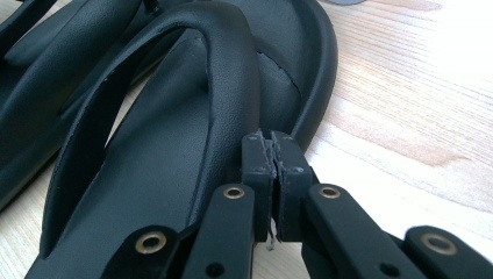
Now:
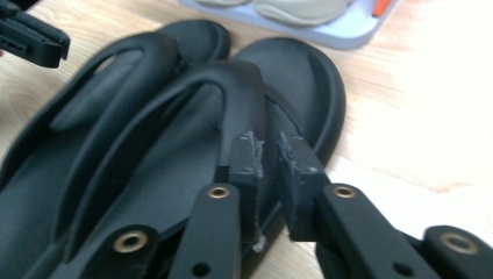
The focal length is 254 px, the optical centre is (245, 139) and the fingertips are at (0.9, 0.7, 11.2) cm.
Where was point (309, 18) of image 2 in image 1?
out of view
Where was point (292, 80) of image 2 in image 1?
[276, 26]
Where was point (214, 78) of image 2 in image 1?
[193, 21]
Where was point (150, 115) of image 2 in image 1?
[119, 71]
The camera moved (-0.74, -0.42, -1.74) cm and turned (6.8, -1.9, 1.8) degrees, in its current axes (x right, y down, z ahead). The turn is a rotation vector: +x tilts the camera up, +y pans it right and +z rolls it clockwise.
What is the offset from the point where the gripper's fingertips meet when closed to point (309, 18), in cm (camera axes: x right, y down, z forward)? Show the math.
Same point in image 1: out of view, so can't triangulate
Estimated depth ≈ 20.7 cm
Right of the camera ≈ 5.3 cm
Down from the camera ≈ -10.0 cm
Offset = (right, down, depth) − fingertips = (5.3, -10.0, 20.7) − (0.9, 0.7, 11.2) = (4.4, -10.7, 9.5) cm
Is that point where the fingertips would close? no
